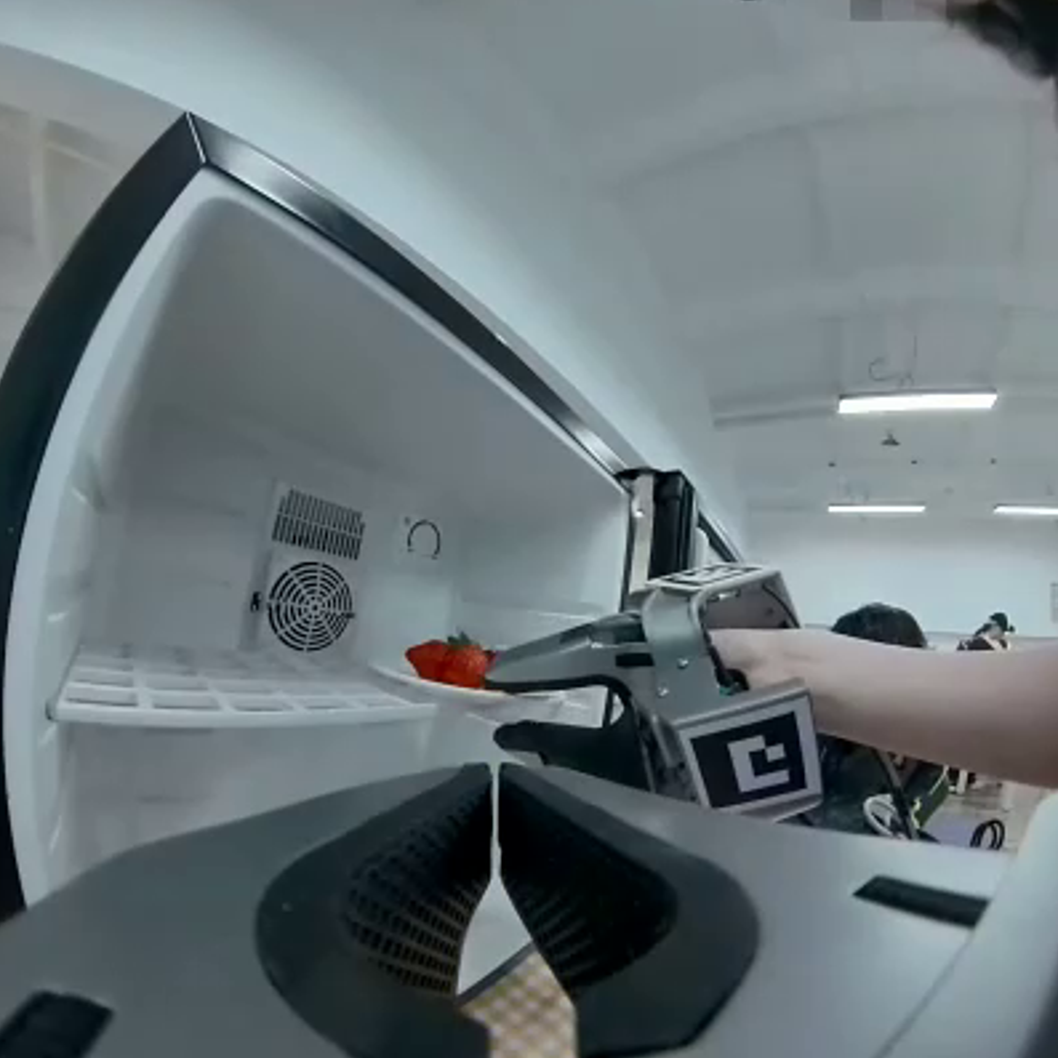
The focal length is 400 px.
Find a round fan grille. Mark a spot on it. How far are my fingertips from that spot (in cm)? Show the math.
Where the fingertips would meet: at (517, 747), depth ≈ 11.0 cm
Round fan grille: at (310, 603), depth ≈ 33.8 cm
Forward = object depth − fingertip depth = 33.8 − 11.0 = 22.8 cm
Right of the fingertips ≈ -16.6 cm
Down from the fingertips ≈ -1.7 cm
Distance = √(forward² + right² + down²) = √(22.8² + (-16.6)² + (-1.7)²) = 28.3 cm
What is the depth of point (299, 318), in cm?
16.5
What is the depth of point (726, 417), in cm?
377.9
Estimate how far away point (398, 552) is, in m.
0.420
